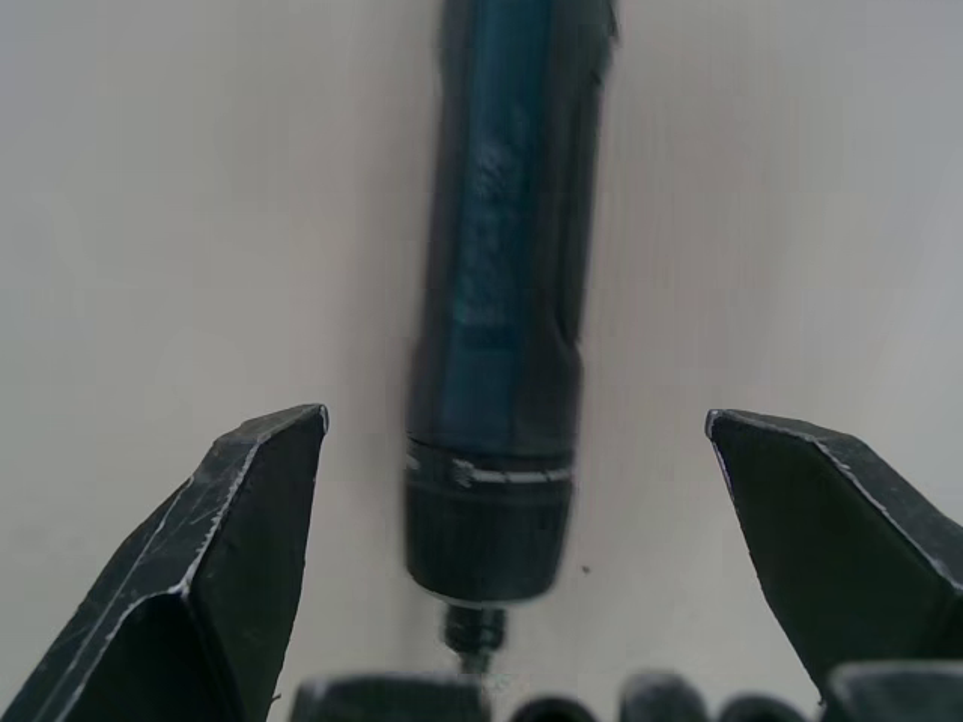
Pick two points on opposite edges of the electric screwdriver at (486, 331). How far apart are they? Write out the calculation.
Actual size: about 3.3 cm
Edges: (421, 326), (577, 339)
Apparent size = sqrt((577 - 421)^2 + (339 - 326)^2) = 157 px
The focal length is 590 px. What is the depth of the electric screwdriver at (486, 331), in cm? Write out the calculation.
Depth = focal length * actual size / apparent size = 590 * 3.3 / 157 = 12.4 cm
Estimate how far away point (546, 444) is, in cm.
12.2
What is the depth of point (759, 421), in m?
0.090
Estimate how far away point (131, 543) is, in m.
0.062
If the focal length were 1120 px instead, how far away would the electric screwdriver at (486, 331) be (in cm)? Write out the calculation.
Depth = focal length * actual size / apparent size = 1120 * 3.3 / 157 = 23.5 cm
